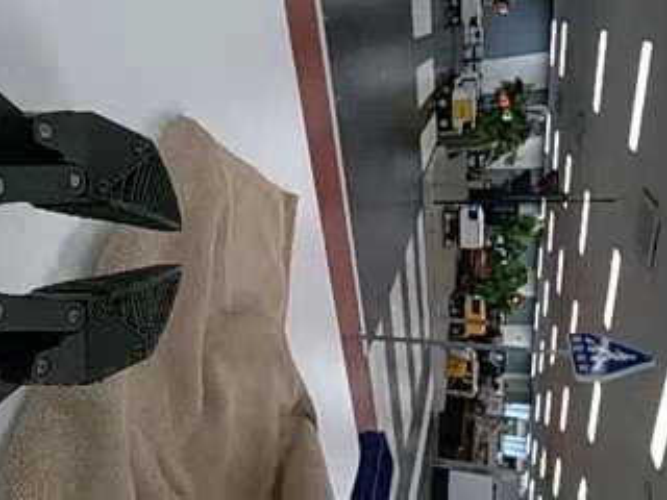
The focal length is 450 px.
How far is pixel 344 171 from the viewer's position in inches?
132.28

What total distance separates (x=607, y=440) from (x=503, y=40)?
1062.3 cm

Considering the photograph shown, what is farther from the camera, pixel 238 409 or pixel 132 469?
pixel 238 409

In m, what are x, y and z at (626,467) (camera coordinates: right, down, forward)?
(3.507, 2.613, 5.365)

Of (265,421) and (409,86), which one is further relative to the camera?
(409,86)

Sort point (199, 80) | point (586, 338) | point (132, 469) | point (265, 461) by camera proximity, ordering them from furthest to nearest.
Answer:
point (586, 338)
point (265, 461)
point (199, 80)
point (132, 469)

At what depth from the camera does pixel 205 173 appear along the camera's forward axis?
0.311 metres

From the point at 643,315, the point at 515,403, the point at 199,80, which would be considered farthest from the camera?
the point at 515,403

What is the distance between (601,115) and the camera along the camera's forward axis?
23.728ft

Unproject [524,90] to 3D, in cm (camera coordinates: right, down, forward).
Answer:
(405.0, -339.5, 953.3)

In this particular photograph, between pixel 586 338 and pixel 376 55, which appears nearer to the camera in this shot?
pixel 586 338

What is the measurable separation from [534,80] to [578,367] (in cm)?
1161.0

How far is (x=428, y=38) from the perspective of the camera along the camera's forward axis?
23.427ft

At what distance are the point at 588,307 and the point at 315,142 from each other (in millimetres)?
6740

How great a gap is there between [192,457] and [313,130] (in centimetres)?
260.0

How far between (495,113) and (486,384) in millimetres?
5487

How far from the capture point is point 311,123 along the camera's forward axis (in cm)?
274.7

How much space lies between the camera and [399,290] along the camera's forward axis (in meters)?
5.176

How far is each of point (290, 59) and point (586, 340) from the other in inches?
132.34

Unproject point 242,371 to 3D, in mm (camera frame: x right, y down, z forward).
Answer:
(-78, 105, 387)

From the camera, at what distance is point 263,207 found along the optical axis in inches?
16.98

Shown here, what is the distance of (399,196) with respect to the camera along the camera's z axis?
16.958 ft

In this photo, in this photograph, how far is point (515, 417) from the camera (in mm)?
10501
